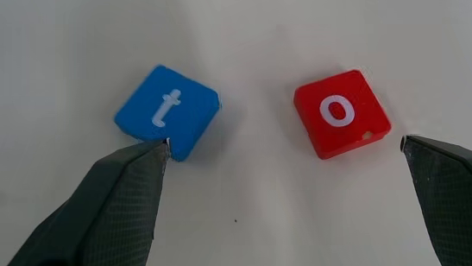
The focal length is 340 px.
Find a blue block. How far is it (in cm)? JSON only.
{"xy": [173, 107], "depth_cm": 14.6}
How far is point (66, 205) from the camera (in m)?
0.06
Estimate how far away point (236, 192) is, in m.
0.14
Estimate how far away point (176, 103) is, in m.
0.15
